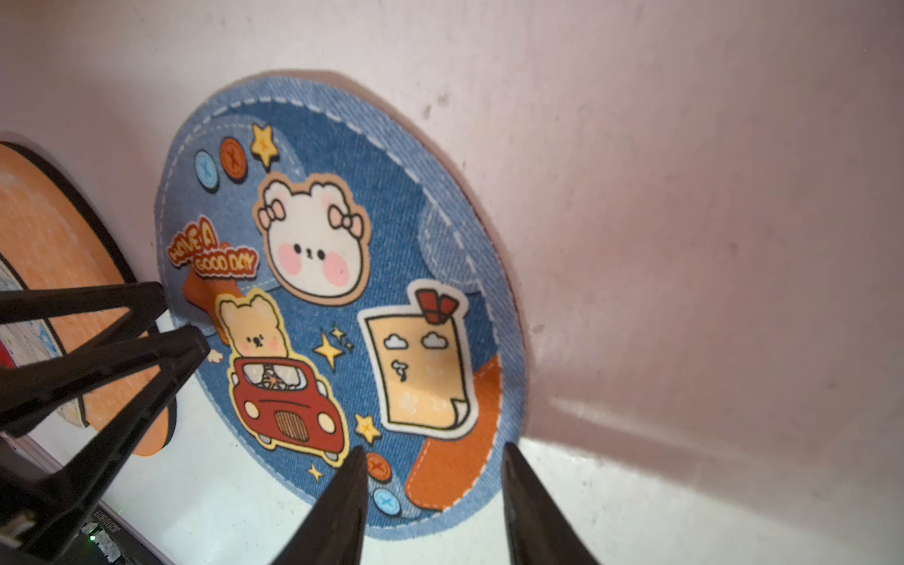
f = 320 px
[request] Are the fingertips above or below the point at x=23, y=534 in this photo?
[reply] The fingertips appear above the point at x=23, y=534 in the photo.
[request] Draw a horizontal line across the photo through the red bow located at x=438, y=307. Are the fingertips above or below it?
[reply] The fingertips appear below the red bow located at x=438, y=307 in the photo.
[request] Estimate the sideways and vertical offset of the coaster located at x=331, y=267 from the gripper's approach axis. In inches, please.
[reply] It's 1.6 inches left and 1.6 inches up in the gripper's frame.
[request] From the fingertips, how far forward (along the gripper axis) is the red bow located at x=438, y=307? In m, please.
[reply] About 0.026 meters.
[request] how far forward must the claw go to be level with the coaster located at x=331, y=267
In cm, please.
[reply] 4.3 centimeters along the approach axis.
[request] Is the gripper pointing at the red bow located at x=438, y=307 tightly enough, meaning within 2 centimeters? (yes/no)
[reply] No
